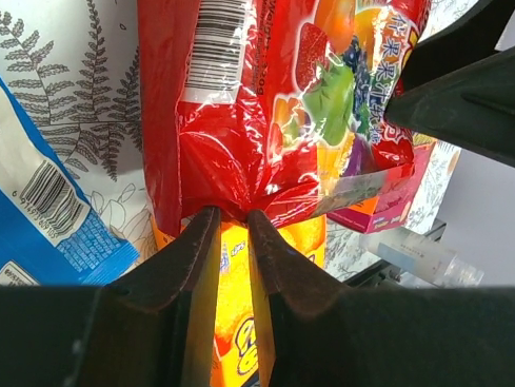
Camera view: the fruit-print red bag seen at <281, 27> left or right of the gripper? right
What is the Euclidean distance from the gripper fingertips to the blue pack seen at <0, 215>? 8 cm
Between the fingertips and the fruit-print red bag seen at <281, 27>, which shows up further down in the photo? the fingertips
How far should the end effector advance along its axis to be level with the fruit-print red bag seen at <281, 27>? 5 cm
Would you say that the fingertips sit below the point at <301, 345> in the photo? no
